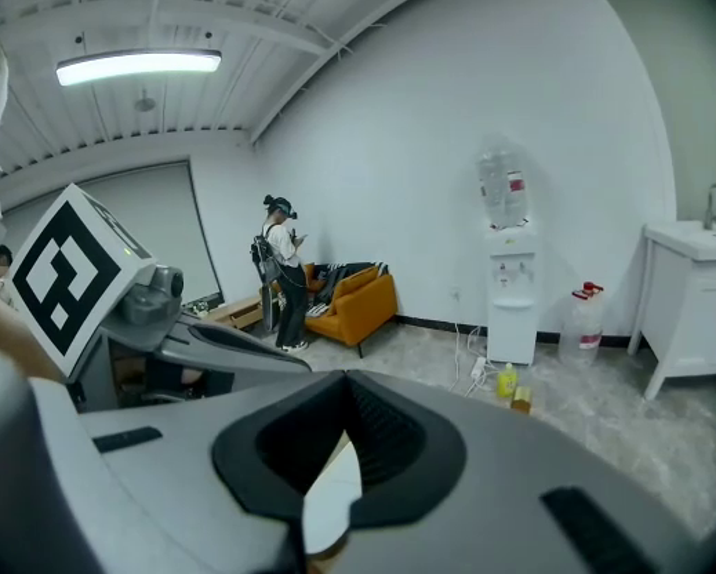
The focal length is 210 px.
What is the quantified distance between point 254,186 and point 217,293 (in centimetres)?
165.4

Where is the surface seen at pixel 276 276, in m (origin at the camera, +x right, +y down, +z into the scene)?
(-0.722, -0.087, 1.771)

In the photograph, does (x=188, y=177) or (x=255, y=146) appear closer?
(x=188, y=177)

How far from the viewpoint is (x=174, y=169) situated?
197.9 cm

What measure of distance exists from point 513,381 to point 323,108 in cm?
270.2

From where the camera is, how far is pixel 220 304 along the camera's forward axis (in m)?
2.61

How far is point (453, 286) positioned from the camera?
1.55 metres

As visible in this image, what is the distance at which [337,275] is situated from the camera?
82.51 inches

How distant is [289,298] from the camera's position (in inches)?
74.92

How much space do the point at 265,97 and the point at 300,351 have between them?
3010mm

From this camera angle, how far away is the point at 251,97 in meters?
1.76

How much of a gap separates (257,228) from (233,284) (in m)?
0.89

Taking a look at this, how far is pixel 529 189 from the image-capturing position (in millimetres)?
975

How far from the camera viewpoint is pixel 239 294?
2.70 metres

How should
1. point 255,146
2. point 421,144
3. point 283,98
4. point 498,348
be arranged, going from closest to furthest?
point 498,348
point 421,144
point 283,98
point 255,146

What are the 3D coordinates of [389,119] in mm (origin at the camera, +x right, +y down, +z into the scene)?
(266, -1311, 1349)

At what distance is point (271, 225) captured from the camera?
1.73 m

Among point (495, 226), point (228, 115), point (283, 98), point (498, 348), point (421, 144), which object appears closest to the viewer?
point (495, 226)

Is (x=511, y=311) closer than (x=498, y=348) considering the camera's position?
Yes

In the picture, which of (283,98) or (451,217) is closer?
(451,217)

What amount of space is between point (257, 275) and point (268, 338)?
3.470 ft

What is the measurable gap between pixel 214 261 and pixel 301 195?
1.48 meters

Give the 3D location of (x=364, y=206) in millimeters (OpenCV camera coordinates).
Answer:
(68, -736, 1819)
